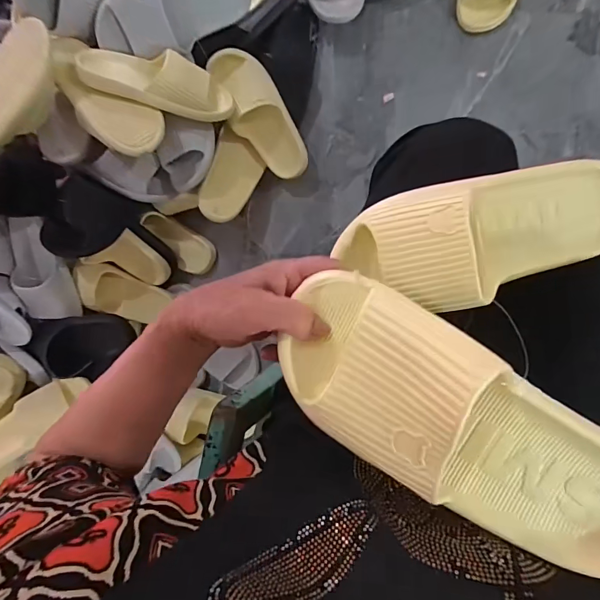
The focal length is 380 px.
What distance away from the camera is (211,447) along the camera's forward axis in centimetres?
32.4

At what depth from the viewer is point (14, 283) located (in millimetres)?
758

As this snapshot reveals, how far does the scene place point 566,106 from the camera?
2.408 ft

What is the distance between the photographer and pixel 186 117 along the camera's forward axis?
653 millimetres

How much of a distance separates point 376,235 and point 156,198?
0.55 meters

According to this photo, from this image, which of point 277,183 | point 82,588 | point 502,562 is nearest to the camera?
point 82,588

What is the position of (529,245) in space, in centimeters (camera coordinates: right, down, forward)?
(19.8, -4.7, 32.6)

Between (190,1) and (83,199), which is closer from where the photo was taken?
(190,1)

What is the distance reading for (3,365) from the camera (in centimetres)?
80.2

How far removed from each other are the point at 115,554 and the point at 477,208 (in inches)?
13.76

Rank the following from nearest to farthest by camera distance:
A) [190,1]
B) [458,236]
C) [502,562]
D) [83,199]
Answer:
[502,562], [458,236], [190,1], [83,199]

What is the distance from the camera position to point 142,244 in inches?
30.47

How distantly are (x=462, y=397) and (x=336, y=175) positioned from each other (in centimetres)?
70.4

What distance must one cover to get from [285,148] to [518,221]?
523 millimetres

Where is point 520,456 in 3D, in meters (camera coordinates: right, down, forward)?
(0.136, 0.097, 0.233)

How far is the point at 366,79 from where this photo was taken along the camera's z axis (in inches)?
30.75

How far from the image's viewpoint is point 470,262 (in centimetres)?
29.2

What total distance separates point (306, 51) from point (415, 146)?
20.44 inches

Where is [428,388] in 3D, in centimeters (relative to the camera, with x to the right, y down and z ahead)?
(6.7, 4.6, 19.8)

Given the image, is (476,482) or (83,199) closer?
(476,482)

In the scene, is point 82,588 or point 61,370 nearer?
point 82,588

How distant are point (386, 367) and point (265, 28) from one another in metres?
0.76

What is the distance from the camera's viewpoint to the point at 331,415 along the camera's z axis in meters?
0.24
